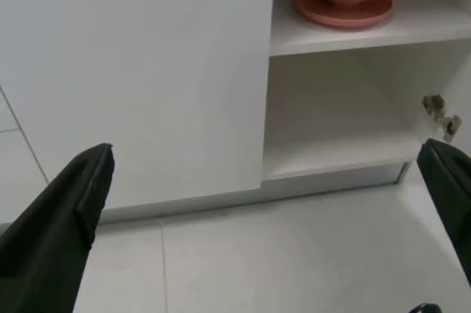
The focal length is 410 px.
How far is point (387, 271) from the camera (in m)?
0.83
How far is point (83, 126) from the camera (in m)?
0.66
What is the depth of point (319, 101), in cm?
99.4
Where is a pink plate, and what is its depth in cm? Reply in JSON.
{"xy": [363, 15], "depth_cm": 68.0}
